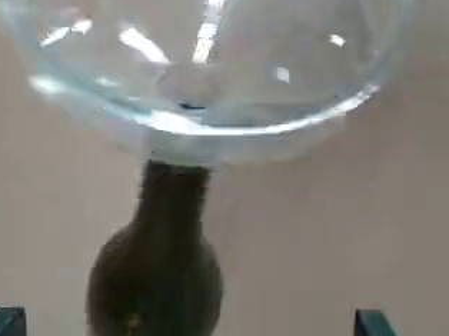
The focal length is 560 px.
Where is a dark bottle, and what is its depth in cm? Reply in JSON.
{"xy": [156, 288], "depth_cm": 28.9}
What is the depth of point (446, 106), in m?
0.666
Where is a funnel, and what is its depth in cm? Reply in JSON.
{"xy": [199, 2], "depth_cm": 20.3}
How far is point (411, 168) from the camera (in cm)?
59.8
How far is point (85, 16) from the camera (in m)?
0.181
